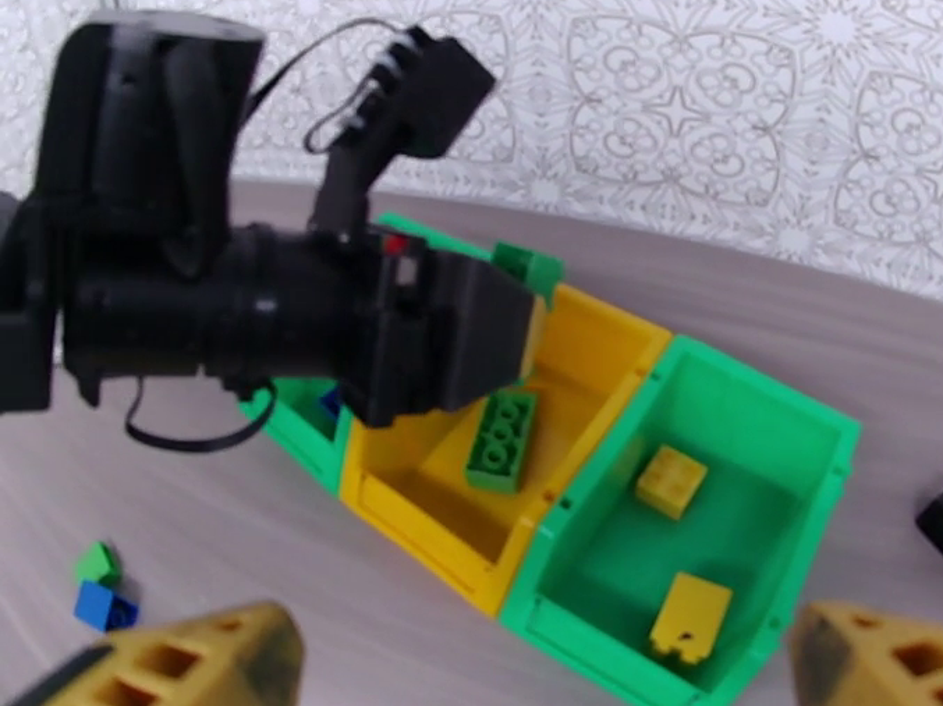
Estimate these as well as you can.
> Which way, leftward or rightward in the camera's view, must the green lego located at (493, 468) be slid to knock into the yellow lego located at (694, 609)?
rightward
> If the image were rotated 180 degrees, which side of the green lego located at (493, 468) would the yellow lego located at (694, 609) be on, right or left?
left
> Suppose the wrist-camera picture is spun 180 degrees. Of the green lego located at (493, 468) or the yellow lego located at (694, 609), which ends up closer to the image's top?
the yellow lego
